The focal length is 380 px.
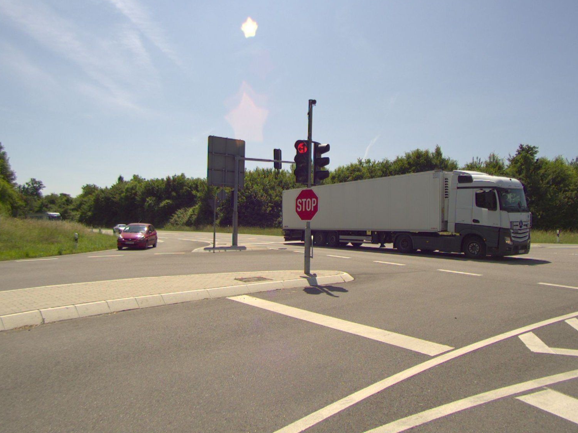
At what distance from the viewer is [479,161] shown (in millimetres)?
58243

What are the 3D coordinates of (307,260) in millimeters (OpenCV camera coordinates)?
(680, 1613, 14466)

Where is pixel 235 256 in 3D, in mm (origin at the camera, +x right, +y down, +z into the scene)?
(-2202, 1589, 15627)

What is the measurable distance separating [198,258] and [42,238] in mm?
12455

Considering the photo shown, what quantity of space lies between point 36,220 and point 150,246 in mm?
7049

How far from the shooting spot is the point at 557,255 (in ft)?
57.7

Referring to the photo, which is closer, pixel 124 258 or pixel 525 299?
pixel 525 299

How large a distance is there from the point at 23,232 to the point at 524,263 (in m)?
23.4

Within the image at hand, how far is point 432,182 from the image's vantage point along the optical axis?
1907 cm

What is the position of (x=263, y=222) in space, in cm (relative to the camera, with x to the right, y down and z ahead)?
(-407, 89, 5986)

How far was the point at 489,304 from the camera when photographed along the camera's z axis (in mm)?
7278

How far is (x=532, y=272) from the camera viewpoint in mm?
12096

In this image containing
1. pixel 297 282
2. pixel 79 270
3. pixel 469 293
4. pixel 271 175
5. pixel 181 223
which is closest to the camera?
pixel 469 293

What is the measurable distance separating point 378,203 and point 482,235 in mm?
5907

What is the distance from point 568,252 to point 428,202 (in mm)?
6932

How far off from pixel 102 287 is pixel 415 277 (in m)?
8.05

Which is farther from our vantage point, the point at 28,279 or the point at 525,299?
the point at 28,279

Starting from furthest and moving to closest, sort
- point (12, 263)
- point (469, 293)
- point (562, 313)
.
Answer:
point (12, 263) > point (469, 293) > point (562, 313)

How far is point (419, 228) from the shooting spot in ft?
64.2

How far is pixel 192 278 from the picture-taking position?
855 cm

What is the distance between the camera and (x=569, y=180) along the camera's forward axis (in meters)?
47.8

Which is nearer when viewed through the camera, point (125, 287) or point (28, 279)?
point (125, 287)

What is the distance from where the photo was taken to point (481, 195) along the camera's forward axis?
17106 mm
